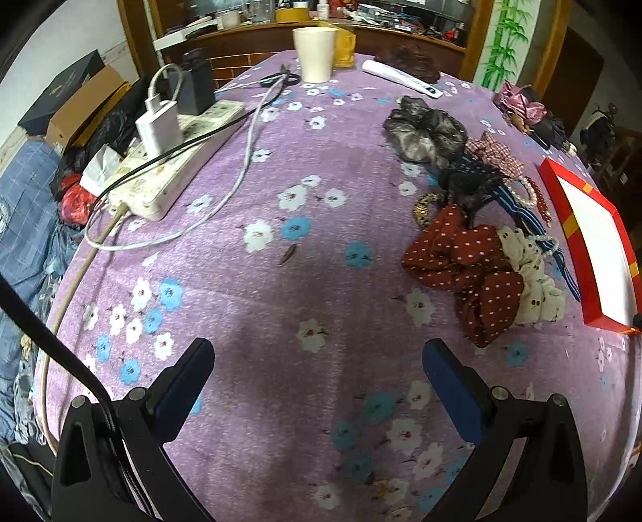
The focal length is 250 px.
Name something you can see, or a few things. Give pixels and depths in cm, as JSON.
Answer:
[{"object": "grey scrunchie", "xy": [425, 132], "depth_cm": 21.5}, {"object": "red dotted scrunchie", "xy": [466, 269], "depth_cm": 14.2}, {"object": "purple flowered table", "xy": [257, 289], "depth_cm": 17.0}]

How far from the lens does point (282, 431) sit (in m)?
0.126

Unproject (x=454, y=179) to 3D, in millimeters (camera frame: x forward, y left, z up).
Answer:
(173, -113, 74)

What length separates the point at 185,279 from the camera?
173 mm

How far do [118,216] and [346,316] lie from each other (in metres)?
0.233

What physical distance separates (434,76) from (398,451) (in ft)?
1.991

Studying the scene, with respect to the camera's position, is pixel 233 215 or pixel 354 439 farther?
pixel 233 215

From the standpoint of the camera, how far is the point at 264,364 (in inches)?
5.75

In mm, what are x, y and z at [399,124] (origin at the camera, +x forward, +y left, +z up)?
(225, -88, 157)

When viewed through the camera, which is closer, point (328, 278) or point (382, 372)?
point (382, 372)

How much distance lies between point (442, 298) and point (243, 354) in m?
0.146

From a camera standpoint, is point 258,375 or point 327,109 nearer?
point 258,375

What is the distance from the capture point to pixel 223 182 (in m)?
0.222

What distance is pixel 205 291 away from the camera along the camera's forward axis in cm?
16.9

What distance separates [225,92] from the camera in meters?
0.325

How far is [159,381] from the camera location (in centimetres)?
6.8

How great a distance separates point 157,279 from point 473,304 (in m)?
0.239

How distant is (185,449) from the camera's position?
0.115m
